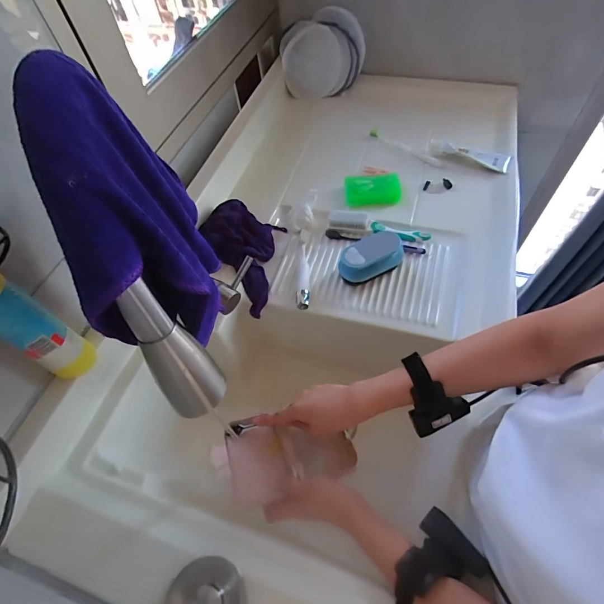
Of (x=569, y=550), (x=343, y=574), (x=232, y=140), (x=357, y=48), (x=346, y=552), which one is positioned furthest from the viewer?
(x=232, y=140)

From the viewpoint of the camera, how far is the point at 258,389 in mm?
695

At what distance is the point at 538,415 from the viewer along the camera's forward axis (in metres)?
0.30

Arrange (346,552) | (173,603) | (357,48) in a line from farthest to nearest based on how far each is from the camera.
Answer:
(357,48) → (346,552) → (173,603)

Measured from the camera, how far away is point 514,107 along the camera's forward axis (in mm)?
974

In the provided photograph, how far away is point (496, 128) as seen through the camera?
103.7 centimetres

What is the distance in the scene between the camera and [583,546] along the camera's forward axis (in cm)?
21.9

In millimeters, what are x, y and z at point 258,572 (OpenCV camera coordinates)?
(-47, 296, 395)

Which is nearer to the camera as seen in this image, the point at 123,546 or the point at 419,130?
the point at 123,546

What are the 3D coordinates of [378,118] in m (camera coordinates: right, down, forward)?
(0.226, -0.540, 1.062)

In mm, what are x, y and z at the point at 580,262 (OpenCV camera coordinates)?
(790, -114, 1025)

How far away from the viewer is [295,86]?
975mm

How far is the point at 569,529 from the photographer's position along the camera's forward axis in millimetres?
231

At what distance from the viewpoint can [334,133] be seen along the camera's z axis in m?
1.14

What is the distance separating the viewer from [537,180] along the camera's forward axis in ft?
3.98

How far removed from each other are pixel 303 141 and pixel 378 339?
2.754 ft

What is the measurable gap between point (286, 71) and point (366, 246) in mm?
645

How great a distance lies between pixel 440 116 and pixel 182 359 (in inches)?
40.54

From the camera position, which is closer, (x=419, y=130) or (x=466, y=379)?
(x=466, y=379)

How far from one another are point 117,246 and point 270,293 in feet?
1.42

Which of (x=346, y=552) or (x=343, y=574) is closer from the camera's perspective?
(x=343, y=574)

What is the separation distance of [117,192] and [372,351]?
1.620ft

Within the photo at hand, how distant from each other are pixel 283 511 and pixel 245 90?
1055 mm
